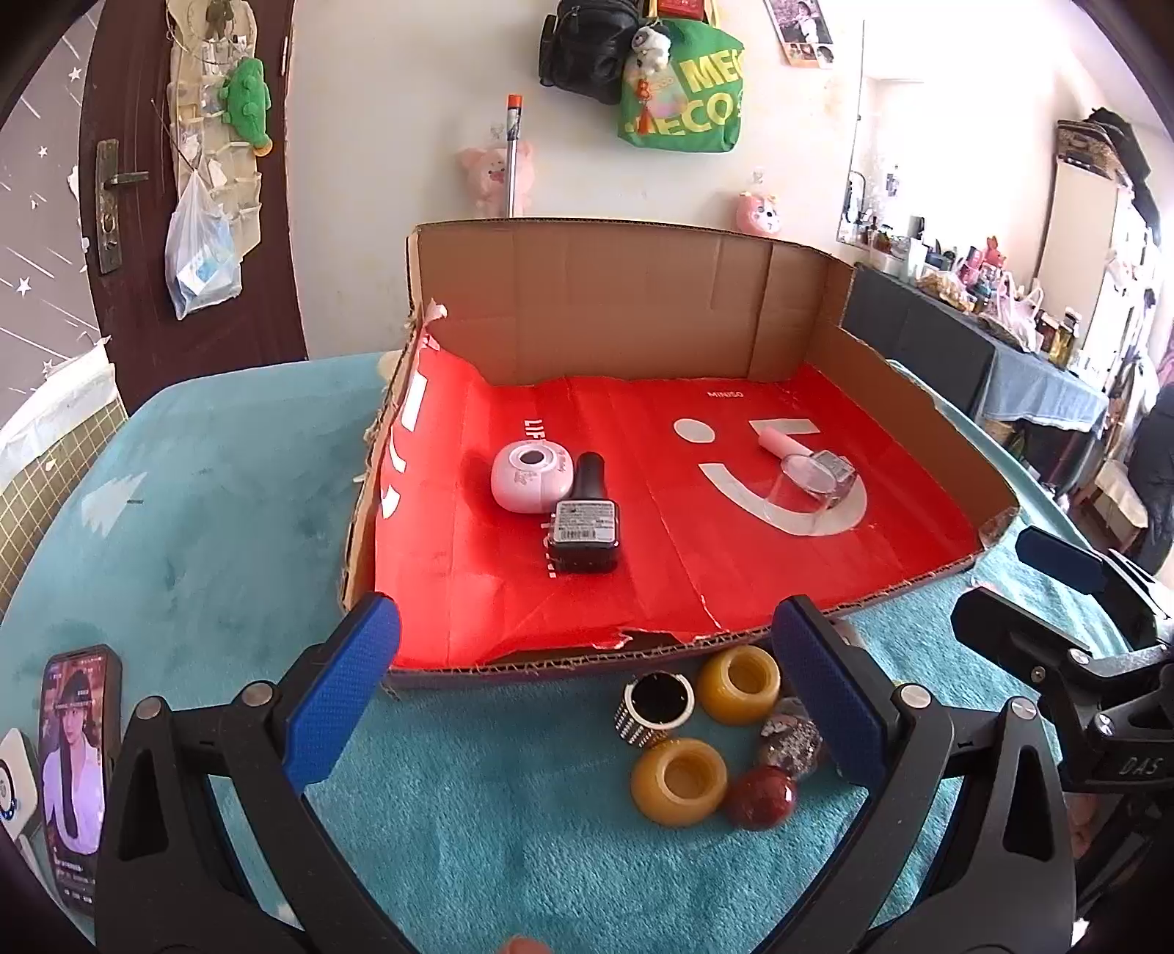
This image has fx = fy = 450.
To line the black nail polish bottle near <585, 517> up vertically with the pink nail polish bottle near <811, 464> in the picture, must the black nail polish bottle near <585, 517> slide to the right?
yes
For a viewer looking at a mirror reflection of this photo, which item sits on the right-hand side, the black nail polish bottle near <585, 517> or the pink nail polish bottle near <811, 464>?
the black nail polish bottle
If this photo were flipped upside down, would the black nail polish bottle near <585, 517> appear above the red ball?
no
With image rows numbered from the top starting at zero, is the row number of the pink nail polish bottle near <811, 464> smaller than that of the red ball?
yes
